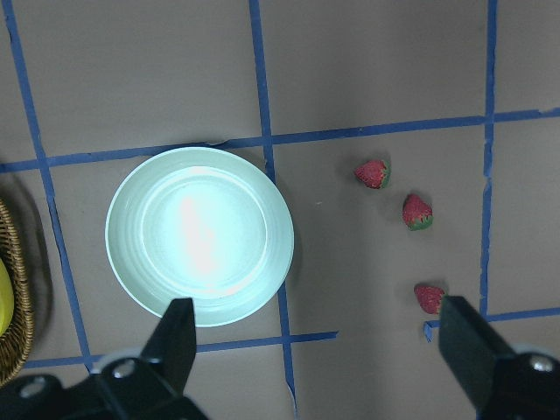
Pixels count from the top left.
To extend this photo's scene beyond the strawberry at (374, 172), continuing away from the gripper, should I add canvas on the left or right edge? right
Which half of the frame is the better place to drop a tool that must not touch the strawberry at (374, 172), left or right? left
